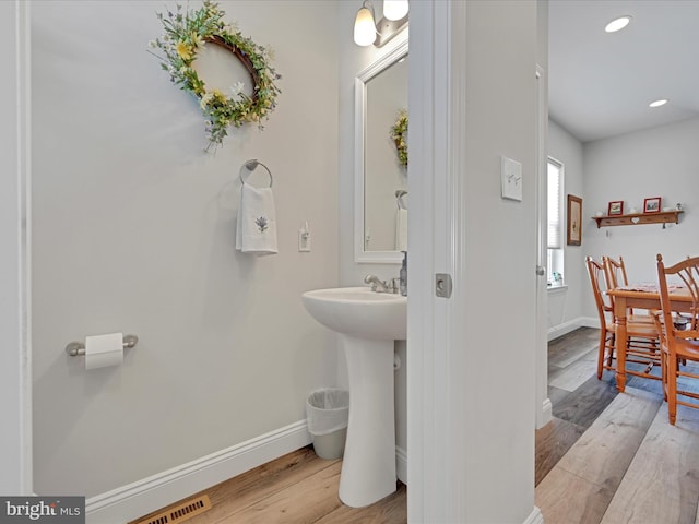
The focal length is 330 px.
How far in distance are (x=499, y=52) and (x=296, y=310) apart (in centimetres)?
138

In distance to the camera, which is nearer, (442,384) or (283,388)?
(442,384)

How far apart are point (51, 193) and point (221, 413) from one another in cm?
107

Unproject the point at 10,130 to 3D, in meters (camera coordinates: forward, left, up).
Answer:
(0.64, 0.65, 0.25)

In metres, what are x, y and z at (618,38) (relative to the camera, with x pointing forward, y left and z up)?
(2.50, -2.03, 1.68)

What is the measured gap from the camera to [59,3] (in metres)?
1.13

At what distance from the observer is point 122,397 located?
126 cm

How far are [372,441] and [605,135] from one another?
5.11 metres

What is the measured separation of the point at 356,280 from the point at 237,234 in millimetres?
666

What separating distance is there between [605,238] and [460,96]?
4897 millimetres

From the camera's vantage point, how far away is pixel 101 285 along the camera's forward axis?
3.98ft

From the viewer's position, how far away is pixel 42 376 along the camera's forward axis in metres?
1.11

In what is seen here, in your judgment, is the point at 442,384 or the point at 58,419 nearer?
the point at 442,384

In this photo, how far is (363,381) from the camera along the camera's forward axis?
4.48ft

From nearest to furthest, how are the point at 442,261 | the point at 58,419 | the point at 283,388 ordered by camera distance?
the point at 442,261, the point at 58,419, the point at 283,388

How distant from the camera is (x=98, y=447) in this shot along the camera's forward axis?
1.21 meters

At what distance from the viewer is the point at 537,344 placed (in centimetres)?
193

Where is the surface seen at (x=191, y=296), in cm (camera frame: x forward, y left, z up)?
(141, 67, -15)

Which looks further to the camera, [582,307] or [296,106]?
[582,307]

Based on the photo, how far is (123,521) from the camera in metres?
1.24

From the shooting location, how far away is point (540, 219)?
79.7 inches

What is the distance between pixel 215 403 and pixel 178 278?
1.90 ft

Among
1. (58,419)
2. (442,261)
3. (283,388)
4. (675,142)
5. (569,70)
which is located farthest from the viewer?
(675,142)
